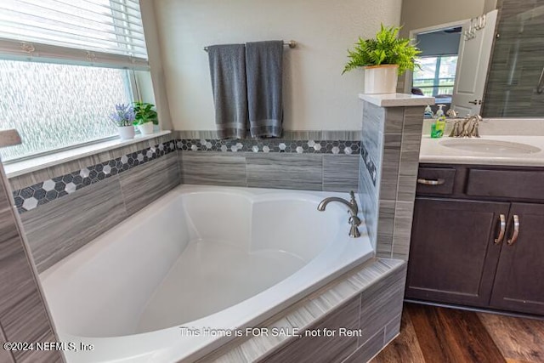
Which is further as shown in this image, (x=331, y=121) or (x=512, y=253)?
(x=331, y=121)

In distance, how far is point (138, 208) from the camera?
1816 mm

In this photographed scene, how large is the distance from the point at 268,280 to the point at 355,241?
1.98 feet

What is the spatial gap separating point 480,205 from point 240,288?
130cm

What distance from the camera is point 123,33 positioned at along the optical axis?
1765mm

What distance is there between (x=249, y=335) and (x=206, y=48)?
1.67 metres

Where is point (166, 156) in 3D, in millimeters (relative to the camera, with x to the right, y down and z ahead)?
(-750, -175, 2094)

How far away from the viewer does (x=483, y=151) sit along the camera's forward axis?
66.9 inches

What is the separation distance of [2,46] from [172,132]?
1120mm

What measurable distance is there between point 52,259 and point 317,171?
1529 mm

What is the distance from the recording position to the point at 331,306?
43.2 inches

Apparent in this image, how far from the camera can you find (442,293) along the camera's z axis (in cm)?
160

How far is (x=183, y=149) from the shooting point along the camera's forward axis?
2229mm

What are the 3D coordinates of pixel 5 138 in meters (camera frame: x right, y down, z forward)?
(-0.42, -0.07, 0.47)

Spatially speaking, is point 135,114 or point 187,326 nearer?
point 187,326

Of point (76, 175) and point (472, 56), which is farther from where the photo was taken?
point (472, 56)

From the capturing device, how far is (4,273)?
1.60 ft

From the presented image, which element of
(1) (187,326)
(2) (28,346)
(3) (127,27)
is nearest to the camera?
(2) (28,346)

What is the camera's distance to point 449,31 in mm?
1758

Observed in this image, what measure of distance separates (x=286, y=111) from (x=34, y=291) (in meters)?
1.65

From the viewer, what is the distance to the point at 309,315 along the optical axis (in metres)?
1.06

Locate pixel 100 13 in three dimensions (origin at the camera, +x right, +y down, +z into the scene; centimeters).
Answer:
(-93, -92, 161)

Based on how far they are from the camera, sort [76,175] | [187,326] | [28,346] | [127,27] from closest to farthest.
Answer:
1. [28,346]
2. [187,326]
3. [76,175]
4. [127,27]
